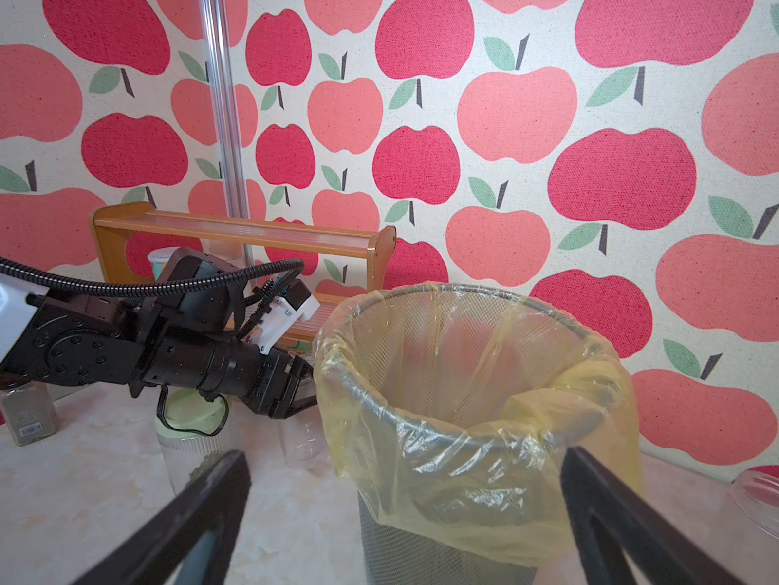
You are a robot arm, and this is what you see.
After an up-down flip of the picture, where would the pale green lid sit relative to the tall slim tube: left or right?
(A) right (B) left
B

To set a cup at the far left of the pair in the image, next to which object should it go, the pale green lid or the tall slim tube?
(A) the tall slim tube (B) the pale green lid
B

